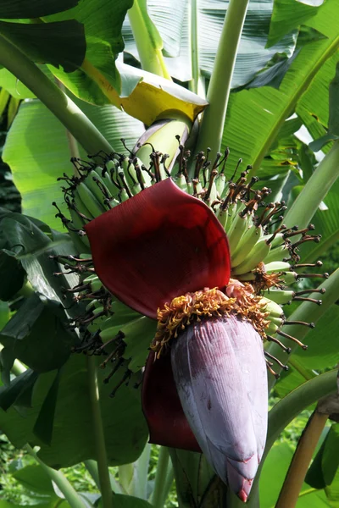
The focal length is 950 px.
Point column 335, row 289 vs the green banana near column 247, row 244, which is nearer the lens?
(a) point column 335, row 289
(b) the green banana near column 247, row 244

b

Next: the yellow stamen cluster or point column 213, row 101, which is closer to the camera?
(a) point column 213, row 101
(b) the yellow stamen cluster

b

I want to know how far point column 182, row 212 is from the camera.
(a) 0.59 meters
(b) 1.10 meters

b

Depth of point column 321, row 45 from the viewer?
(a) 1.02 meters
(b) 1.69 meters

b

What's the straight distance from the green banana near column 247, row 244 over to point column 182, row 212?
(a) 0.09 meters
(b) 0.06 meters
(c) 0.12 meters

c

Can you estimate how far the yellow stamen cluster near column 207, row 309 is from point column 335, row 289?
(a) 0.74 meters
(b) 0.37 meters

b

